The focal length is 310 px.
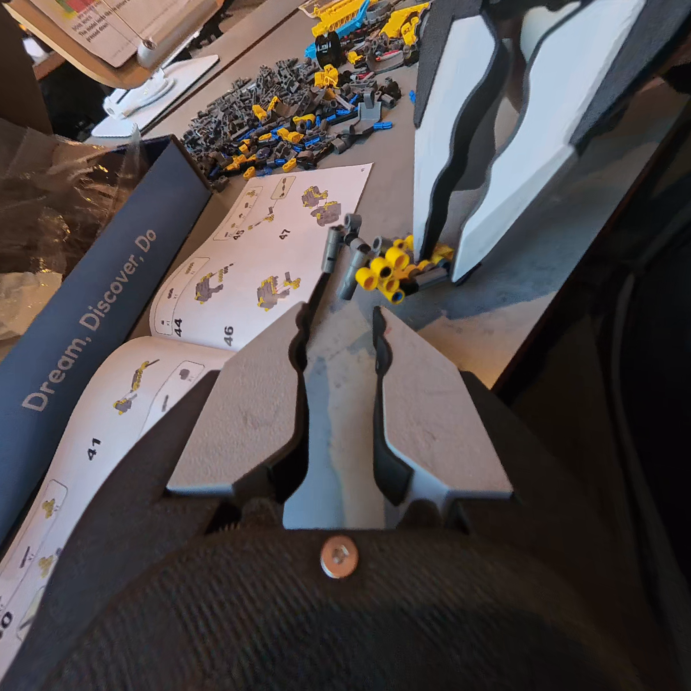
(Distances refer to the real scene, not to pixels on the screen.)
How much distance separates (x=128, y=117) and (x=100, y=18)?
166 mm

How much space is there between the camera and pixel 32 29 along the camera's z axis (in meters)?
0.33

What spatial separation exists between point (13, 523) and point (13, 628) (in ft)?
0.18

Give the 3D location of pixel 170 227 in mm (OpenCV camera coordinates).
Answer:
(-151, -102, 267)

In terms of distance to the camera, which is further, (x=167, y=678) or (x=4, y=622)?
(x=4, y=622)

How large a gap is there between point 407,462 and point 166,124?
0.59 metres

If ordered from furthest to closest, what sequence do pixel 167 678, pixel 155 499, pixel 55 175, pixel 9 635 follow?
pixel 55 175
pixel 9 635
pixel 155 499
pixel 167 678

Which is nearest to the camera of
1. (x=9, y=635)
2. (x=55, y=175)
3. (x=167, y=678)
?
(x=167, y=678)

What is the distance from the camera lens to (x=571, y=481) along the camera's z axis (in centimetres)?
6.6

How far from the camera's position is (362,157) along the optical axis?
262 millimetres

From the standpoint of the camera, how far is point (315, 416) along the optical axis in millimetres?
165

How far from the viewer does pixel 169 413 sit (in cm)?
8.0

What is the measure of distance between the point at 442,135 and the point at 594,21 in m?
0.06

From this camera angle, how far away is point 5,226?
0.714 ft

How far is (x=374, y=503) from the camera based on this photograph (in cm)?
13.8

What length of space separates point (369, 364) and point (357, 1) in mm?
518

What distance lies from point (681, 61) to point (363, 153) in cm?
18.9

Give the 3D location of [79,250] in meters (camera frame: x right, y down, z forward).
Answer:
(-0.199, -0.071, 0.231)

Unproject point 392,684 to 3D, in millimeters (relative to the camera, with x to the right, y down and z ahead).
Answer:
(6, 41, 40)

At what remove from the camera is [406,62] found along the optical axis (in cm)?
30.9

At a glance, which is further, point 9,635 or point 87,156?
point 87,156

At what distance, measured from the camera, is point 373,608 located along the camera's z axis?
4.6cm

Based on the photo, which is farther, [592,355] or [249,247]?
[249,247]
